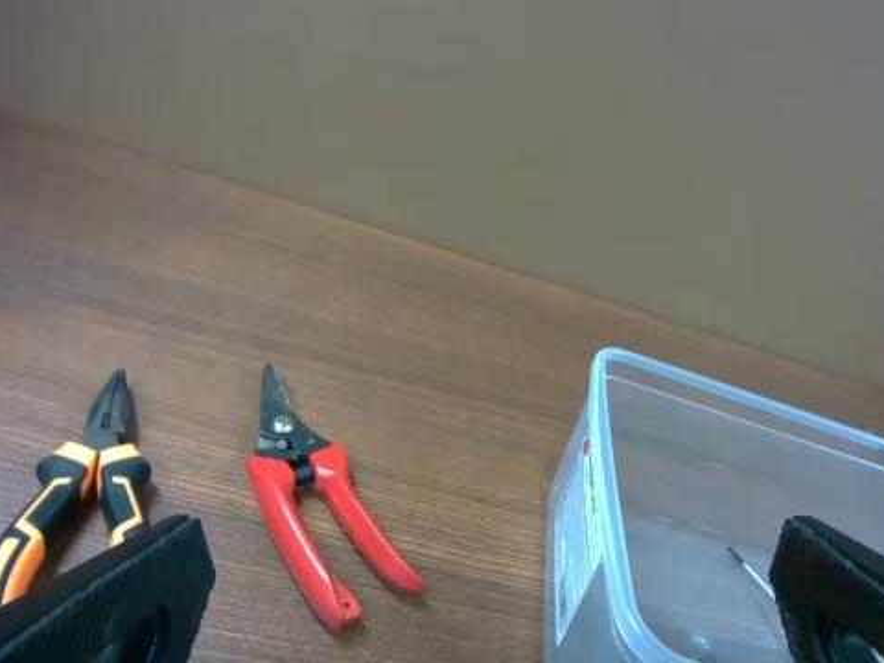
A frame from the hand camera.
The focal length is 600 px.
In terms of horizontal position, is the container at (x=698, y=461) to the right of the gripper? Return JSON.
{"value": true}
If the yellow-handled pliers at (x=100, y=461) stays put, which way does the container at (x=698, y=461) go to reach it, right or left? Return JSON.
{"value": "left"}
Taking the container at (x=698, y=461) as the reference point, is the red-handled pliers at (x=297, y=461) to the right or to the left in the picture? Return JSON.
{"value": "left"}
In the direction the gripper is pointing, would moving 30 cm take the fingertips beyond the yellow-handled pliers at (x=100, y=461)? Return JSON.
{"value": true}
